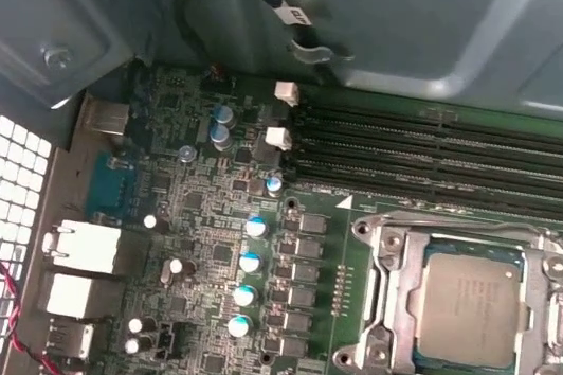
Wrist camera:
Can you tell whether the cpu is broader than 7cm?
No.
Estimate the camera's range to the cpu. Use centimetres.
17.2
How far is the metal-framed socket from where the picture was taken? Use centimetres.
17.5
